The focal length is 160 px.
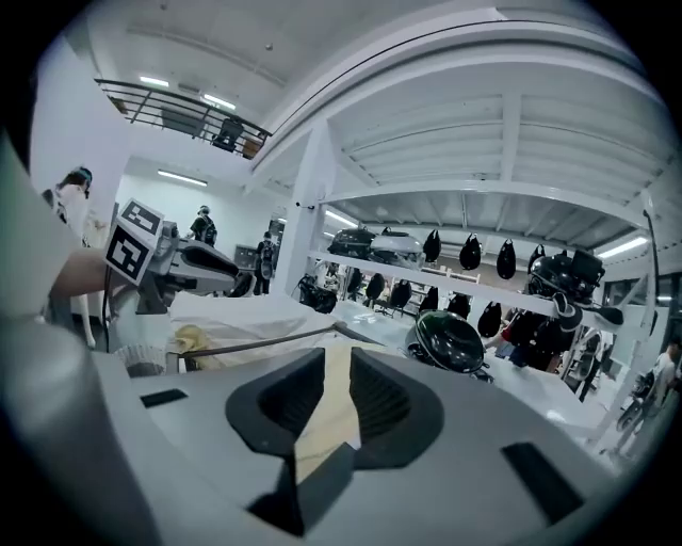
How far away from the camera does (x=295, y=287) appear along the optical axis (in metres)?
1.283

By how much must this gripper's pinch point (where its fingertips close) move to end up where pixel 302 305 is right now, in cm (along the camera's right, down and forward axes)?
(-16.3, 10.1, 54.7)

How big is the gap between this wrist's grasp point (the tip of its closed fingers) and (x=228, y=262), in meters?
0.244

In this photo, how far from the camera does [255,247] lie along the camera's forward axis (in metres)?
4.434

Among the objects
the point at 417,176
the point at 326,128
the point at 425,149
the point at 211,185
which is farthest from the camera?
the point at 211,185

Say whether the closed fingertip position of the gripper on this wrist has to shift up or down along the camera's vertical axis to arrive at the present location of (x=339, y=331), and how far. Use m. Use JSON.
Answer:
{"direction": "down", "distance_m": 0.158}

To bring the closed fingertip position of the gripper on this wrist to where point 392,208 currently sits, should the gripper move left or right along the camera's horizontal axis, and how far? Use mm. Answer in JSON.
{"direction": "right", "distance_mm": 344}

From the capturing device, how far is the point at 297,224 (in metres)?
1.217

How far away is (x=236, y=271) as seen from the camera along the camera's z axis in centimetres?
25.0

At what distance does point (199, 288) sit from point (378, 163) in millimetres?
2481

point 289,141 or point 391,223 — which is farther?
point 289,141

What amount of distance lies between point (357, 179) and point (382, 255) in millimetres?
2010

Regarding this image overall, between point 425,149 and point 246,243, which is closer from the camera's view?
point 425,149

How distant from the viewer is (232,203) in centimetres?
375.0

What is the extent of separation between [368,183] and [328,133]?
1336 mm

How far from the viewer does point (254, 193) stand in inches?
161.55

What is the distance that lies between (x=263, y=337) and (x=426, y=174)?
2.550 m

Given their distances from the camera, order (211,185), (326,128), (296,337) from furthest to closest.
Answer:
(211,185) → (326,128) → (296,337)

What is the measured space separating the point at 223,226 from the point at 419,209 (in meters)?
4.669

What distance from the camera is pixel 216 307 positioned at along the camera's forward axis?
1.539 feet

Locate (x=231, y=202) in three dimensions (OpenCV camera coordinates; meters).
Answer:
(-3.028, -1.816, 3.721)

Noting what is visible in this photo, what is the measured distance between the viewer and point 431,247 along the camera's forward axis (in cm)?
119.6

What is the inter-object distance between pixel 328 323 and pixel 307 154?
143.3cm

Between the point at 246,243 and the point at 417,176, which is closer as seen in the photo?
the point at 417,176

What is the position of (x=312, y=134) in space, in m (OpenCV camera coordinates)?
(-0.285, -1.262, 1.258)

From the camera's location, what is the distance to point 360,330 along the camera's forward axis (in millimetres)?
1048

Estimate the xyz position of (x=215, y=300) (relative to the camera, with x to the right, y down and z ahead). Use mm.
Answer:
(-486, 120, 520)
